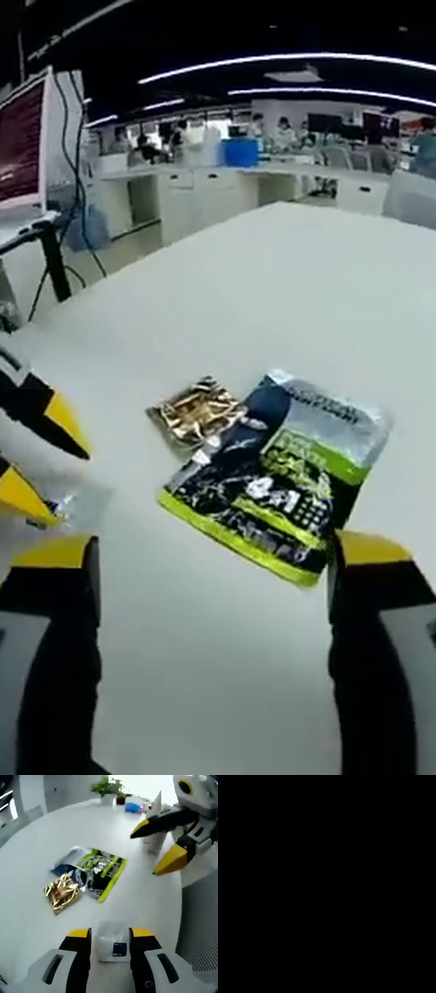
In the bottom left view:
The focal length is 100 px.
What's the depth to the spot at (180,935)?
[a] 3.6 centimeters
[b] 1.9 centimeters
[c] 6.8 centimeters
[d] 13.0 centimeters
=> d
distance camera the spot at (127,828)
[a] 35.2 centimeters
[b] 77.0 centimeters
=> a
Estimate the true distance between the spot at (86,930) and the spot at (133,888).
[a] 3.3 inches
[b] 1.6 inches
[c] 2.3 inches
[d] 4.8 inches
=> d
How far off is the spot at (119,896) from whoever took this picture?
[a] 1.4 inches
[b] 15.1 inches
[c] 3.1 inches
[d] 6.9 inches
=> d
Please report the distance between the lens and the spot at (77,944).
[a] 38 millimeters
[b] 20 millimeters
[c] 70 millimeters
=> c
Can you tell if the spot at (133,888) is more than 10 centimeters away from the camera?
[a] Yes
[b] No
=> a
